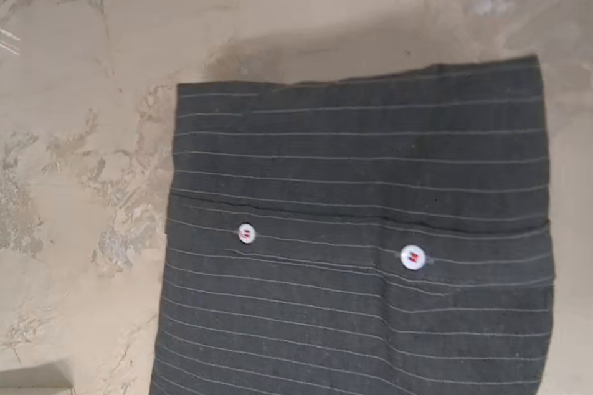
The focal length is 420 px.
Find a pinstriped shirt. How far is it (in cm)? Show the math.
Position in the image: (352, 289)
Edge pixels: (165, 256), (554, 292)
Size in pixels = sqrt((554 - 165)**2 + (292 - 256)**2) = 391 px
True size ~ 23.3 cm
Depth = focal length * true size / size in pixels = 420 * 23.3 / 391 = 25.0 cm
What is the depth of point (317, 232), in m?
0.238
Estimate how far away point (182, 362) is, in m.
0.307
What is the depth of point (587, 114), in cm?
24.1
